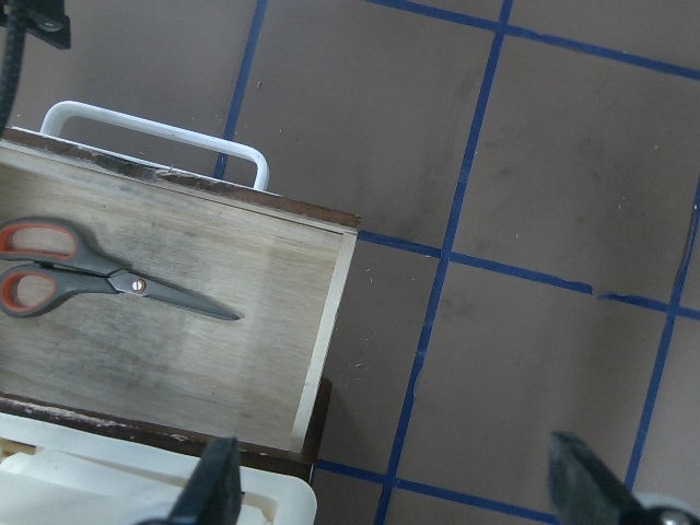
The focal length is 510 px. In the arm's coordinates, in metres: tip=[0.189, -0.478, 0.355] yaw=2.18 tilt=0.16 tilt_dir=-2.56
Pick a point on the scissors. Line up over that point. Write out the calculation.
Scissors: at (83, 270)
Going straight down, the gripper lands at: (366, 342)
Gap right in the picture ≈ -0.218 m
Gap up in the picture ≈ 0.072 m
Picture right, in the arm's axes = (cos(yaw), sin(yaw)) = (cos(2.18), sin(2.18)) = (-0.572, 0.820)
Picture up, in the arm's axes = (-sin(yaw), cos(yaw)) = (-0.820, -0.572)
Move = gap right × picture right + gap up × picture up = -0.218 × (-0.572, 0.820) + 0.072 × (-0.820, -0.572) = (0.066, -0.220) m
Goal = tip + move = (0.189, -0.478) + (0.066, -0.220) = (0.255, -0.698) m
Distance to move = √(0.066² + (-0.220)²) = 0.230 m
Lined up already (within 0.02 m)? 0.230 ≥ 0.02, so no
